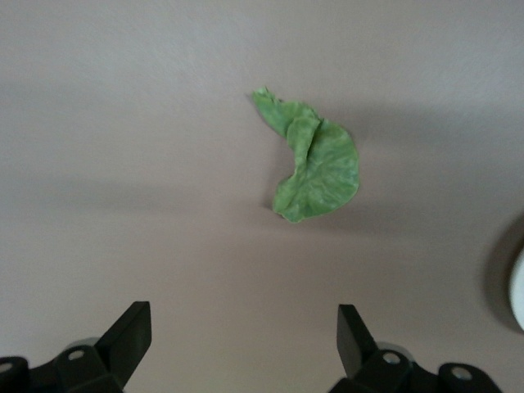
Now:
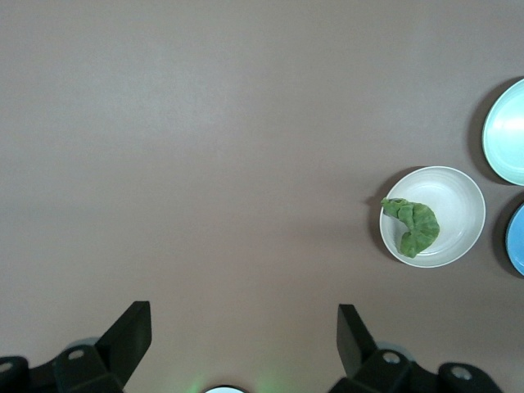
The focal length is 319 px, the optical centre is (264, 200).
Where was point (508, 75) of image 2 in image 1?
out of view
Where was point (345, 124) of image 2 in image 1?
[473, 102]
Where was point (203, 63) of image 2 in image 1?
out of view
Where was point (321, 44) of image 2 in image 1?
out of view
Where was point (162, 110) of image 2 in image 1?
[121, 72]
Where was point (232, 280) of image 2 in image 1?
[250, 349]
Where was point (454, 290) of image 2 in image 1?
out of view
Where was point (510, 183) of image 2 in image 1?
out of view
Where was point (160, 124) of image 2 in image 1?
[119, 99]
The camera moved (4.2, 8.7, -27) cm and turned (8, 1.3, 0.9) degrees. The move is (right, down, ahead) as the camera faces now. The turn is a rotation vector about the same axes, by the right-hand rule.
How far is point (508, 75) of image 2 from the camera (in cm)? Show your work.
Same point in image 1: out of view, so can't triangulate
Depth ≈ 56.3 cm
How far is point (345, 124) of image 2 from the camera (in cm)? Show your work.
Same point in image 1: (473, 102)
Lens distortion: small
With the camera's turn undone = (473, 102) rotated by (-8, -1.3, -0.9) degrees = (455, 147)
Disparity in x = 455 - 345 = 110 px
Pixels from centre = 455 - 264 = 191 px
Depth = (focal length * move right - pixels from centre * move ahead) / disparity = (319 * 4.2 - 191 * (-27)) / 110 = (1339.8 - (-5157)) / 110 = 6496.8 / 110 = 59.1 cm
